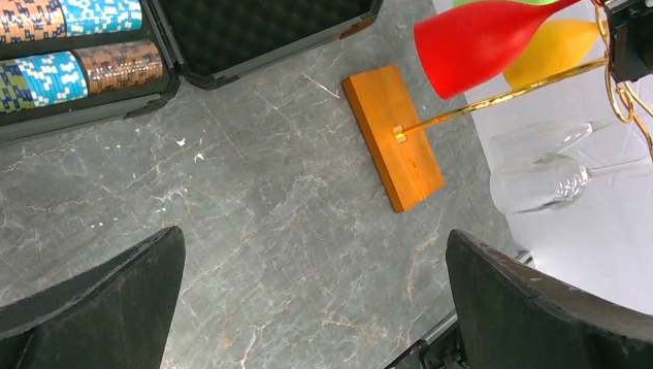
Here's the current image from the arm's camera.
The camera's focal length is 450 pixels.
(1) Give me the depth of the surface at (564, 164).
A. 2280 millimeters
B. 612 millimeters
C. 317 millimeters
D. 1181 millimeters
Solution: B
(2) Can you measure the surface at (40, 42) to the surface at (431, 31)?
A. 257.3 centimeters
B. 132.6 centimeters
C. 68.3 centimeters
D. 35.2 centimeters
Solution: D
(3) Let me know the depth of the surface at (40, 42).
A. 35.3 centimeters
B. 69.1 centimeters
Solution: A
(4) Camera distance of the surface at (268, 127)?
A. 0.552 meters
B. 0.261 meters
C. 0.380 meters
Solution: A
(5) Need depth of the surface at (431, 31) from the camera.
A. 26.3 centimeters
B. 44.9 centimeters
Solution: B
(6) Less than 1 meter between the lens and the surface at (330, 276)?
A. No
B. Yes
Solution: B
